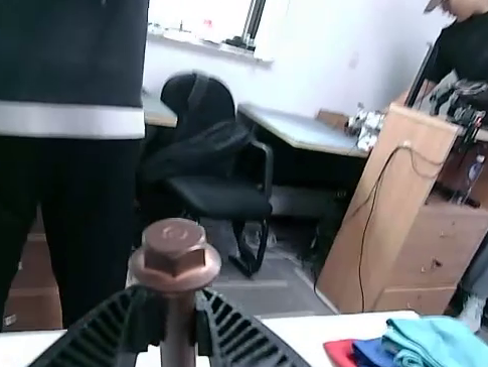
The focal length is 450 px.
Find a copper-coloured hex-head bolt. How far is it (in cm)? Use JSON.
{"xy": [174, 262], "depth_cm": 11.5}
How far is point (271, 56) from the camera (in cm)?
250.4
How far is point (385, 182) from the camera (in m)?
1.939
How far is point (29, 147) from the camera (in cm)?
73.3
